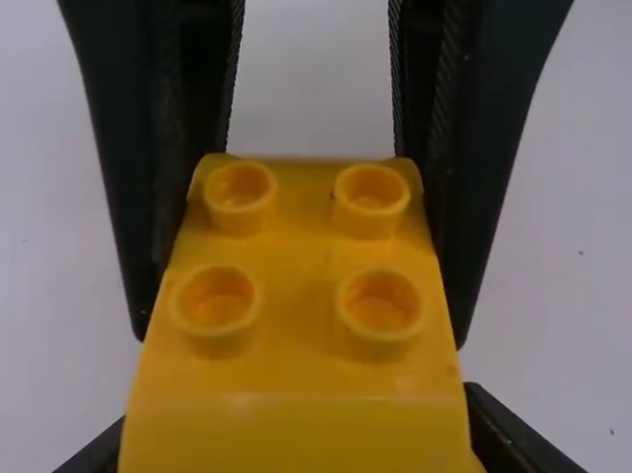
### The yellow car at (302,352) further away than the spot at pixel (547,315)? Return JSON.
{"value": false}

